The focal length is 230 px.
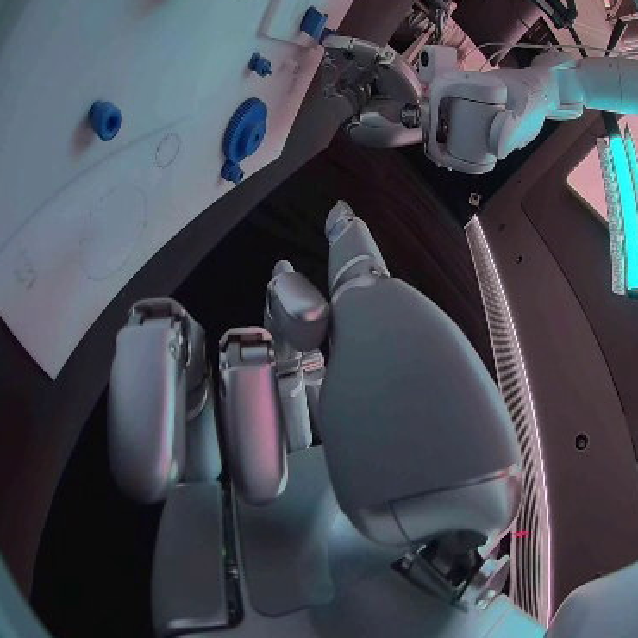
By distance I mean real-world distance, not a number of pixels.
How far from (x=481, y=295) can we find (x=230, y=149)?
103.26 inches

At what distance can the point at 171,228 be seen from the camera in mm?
201

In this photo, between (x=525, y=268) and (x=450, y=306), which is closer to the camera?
(x=450, y=306)

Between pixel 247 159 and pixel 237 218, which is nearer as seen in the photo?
pixel 247 159

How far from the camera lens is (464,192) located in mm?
2447

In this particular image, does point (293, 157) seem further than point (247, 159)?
Yes

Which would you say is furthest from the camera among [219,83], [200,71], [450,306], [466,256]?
[466,256]

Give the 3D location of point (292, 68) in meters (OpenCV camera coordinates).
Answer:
(-0.040, -0.236, 0.212)

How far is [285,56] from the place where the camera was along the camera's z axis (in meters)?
0.18

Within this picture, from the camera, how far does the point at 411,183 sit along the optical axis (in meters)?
1.92

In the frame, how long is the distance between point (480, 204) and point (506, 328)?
61.89 inches

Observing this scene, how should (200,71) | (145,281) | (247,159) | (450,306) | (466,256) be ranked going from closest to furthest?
(200,71) < (145,281) < (247,159) < (450,306) < (466,256)

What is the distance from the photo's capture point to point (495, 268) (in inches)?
81.92

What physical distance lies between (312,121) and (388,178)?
1.39 metres

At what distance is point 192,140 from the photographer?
157 millimetres

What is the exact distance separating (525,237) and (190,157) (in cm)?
295.4

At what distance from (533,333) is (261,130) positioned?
2.37 m

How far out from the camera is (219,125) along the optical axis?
177 millimetres

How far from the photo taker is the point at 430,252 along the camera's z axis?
60.57 inches

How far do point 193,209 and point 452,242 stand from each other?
240.6 cm

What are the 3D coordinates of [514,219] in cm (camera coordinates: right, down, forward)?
(229.7, -93.7, 201.4)

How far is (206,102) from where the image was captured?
0.14 metres

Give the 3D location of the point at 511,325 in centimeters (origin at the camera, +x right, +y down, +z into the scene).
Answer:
(180.6, 6.7, 171.5)
